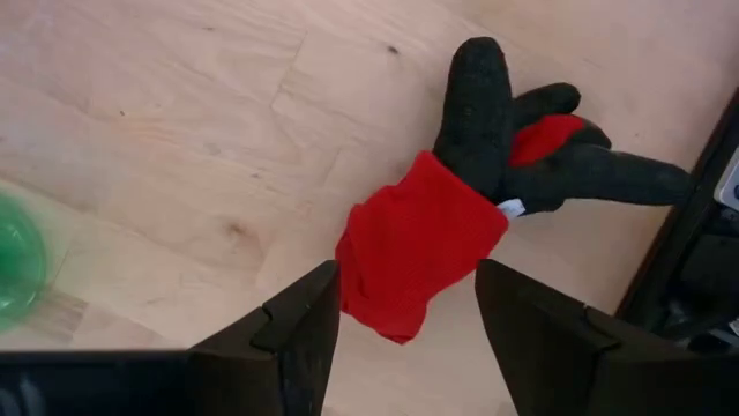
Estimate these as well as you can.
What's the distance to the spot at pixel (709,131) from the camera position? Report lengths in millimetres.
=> Around 233 millimetres.
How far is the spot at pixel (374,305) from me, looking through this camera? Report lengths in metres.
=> Maybe 0.178 metres.
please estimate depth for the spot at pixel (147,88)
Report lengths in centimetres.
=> Its depth is about 20.5 centimetres.
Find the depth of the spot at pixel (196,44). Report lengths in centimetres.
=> Close to 20.6 centimetres.
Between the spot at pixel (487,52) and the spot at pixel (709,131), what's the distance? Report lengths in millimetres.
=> roughly 169 millimetres
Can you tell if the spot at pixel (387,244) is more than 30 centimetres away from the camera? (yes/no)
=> No
